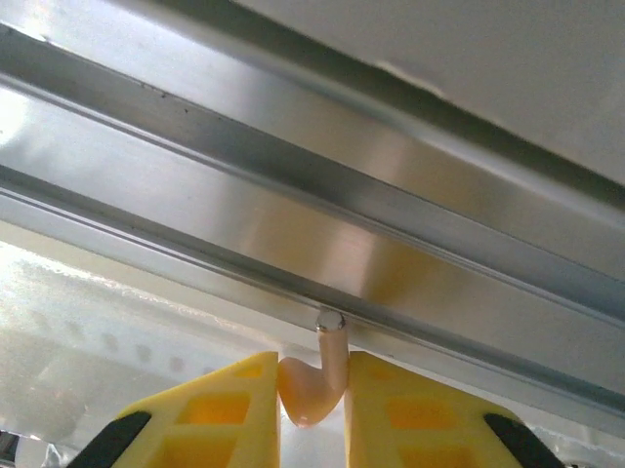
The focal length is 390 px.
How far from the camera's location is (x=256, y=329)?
0.094m

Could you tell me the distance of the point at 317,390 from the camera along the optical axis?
0.085m

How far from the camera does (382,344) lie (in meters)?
0.089

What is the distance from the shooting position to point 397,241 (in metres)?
0.063

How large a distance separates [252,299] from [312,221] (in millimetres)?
30

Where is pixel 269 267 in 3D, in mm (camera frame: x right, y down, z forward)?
(-9, 7, 82)

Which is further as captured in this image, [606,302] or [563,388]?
[563,388]

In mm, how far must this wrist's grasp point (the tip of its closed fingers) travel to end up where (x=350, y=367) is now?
14

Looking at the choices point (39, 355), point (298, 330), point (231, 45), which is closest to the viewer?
point (231, 45)

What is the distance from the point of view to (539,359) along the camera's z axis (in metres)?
0.080

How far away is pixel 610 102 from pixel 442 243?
0.101 ft

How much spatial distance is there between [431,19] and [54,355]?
174mm

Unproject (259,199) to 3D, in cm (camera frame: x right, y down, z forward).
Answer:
(-0.8, -0.6, 6.1)

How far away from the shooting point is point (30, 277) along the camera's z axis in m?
0.098

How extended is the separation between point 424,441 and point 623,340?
44 millimetres

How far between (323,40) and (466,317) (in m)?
0.058

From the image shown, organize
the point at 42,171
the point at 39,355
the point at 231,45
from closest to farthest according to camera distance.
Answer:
the point at 231,45
the point at 42,171
the point at 39,355

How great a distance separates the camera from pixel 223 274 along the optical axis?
3.17 inches

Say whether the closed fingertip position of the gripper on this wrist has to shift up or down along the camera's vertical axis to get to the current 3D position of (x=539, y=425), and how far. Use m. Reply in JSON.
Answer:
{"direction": "down", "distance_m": 0.020}

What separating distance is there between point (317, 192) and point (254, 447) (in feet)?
0.128

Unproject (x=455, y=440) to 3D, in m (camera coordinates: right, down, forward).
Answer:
(0.022, 0.031, 0.057)

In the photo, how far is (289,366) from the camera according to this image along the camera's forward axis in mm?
88

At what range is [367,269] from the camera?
0.069 meters

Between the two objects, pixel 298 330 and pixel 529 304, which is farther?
pixel 298 330

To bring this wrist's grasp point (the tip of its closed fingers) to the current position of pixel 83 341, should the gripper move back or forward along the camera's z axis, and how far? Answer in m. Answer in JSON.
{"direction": "forward", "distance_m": 0.036}

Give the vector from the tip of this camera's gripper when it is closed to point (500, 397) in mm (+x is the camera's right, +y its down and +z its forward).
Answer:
(48, 9, 4)

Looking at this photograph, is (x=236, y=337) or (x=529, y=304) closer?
(x=529, y=304)
